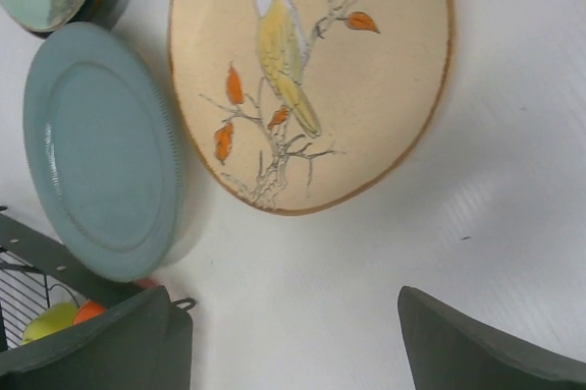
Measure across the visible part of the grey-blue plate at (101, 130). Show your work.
True span ≈ 21.6 cm
Edges: (94, 25), (111, 278)
Span in the image = √((111 - 94)² + (278 - 25)²) = 254 px
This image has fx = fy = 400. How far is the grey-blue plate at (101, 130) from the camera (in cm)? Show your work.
Depth = focal length × true span / span in the image = 400 × 21.6 / 254 = 34.0 cm
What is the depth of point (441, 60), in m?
0.202
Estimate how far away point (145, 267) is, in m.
0.350
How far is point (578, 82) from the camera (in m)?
0.190
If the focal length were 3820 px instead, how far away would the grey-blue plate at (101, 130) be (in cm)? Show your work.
Depth = focal length × true span / span in the image = 3820 × 21.6 / 254 = 324.9 cm
